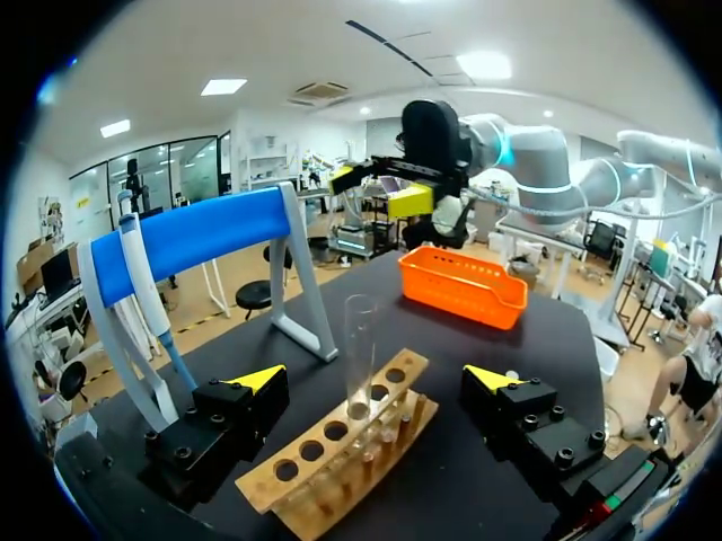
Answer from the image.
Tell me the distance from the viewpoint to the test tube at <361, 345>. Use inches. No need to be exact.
~6in
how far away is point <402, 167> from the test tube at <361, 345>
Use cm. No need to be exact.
~22cm
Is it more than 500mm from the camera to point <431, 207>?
no
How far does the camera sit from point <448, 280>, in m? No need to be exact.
~0.46m
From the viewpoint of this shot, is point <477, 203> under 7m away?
yes
